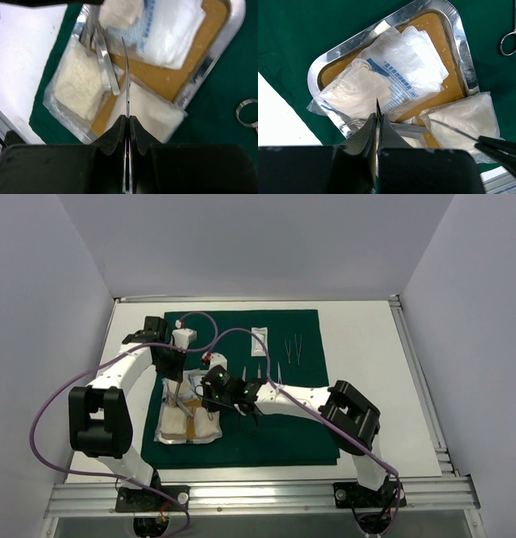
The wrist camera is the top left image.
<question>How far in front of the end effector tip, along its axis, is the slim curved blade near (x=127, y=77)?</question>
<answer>7.2 centimetres.</answer>
